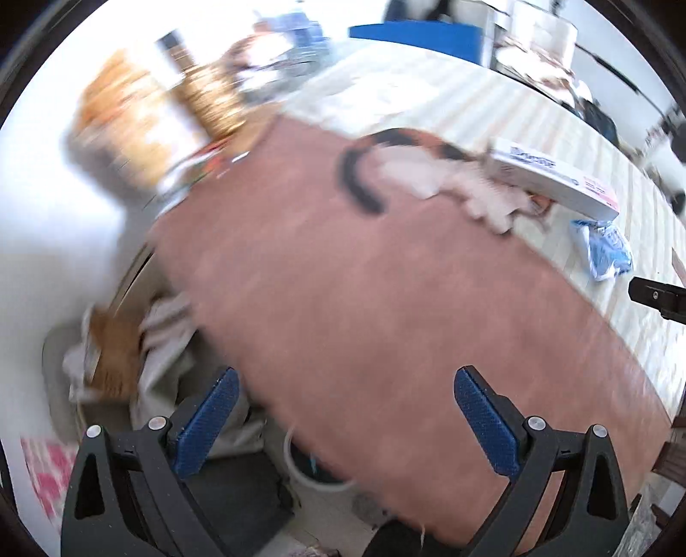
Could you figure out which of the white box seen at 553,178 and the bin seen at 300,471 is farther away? bin
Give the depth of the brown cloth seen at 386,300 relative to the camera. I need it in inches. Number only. 9.9
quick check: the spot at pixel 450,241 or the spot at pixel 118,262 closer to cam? spot at pixel 450,241
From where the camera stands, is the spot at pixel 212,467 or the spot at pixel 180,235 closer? spot at pixel 180,235
